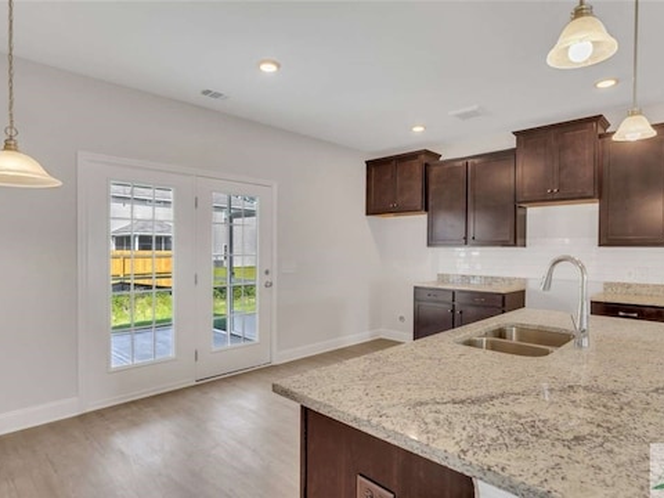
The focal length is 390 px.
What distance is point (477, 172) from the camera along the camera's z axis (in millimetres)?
4541

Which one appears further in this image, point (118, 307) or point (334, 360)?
point (334, 360)

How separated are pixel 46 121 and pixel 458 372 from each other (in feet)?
11.1

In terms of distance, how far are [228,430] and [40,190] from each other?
2.30 meters

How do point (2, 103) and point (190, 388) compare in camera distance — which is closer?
point (2, 103)

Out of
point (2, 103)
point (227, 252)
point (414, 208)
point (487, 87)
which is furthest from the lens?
point (414, 208)

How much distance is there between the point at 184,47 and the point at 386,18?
140 cm

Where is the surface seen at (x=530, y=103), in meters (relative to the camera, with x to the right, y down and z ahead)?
(1.88, -1.38, 3.68)

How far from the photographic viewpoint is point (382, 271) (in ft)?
19.4

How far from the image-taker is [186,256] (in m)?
3.76

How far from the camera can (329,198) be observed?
16.9ft

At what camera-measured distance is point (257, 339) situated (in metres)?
4.38

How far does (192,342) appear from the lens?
151 inches

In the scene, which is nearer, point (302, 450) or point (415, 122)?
point (302, 450)

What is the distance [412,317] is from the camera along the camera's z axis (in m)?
5.34

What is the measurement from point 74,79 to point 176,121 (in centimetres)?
83

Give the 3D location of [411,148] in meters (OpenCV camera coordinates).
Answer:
(1.12, -1.40, 5.45)

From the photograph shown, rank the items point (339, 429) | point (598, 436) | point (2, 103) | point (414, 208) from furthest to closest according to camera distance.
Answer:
point (414, 208) > point (2, 103) > point (339, 429) > point (598, 436)

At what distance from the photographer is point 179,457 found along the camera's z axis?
2.55 m

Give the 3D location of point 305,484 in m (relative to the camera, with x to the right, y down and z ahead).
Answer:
(-0.09, 0.79, 1.31)

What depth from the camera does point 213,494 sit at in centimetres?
218

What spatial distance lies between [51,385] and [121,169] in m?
1.80

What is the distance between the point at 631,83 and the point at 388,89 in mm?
1990
